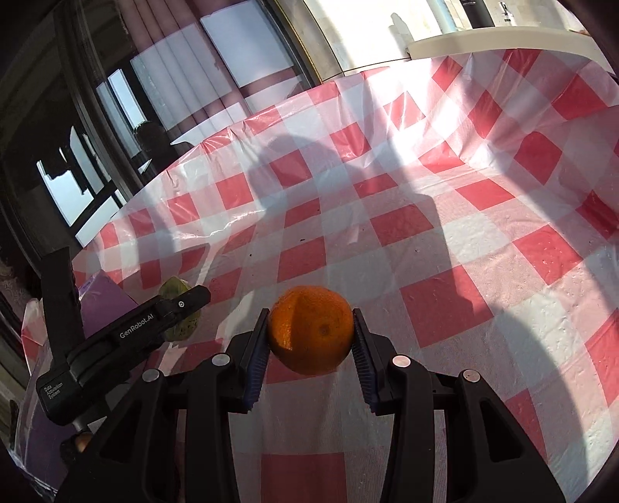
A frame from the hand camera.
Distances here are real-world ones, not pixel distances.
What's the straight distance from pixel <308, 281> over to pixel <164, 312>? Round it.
0.14m
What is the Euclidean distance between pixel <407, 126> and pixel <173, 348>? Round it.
0.46m
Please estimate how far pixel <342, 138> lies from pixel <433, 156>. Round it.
0.15m
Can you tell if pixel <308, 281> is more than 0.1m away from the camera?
Yep
